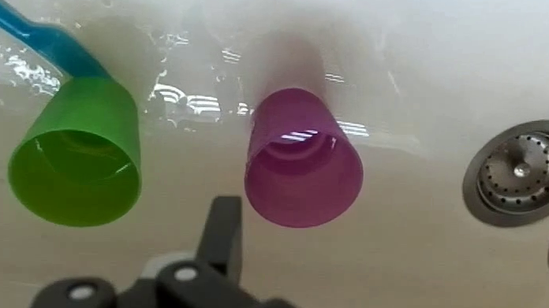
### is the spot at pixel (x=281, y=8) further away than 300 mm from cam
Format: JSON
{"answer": true}

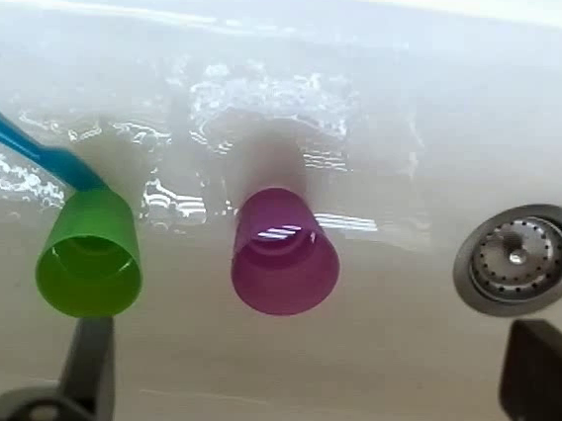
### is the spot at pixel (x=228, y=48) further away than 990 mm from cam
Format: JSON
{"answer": false}

